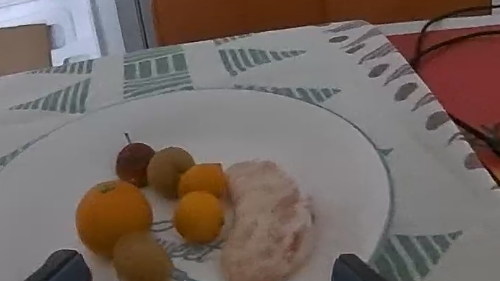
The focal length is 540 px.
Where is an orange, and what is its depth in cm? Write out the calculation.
Location: (115, 210)
Endpoints: (79, 237), (142, 193)
Span in the image = √((142 - 79)² + (237 - 193)²) = 77 px
True span ≈ 3.8 cm
Distance = focal length · true span / span in the image = 540 · 3.8 / 77 = 26.6 cm
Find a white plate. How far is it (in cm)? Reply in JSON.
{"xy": [23, 217], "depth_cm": 27.6}
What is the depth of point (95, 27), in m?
1.714
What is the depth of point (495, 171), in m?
0.293
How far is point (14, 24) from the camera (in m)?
1.685
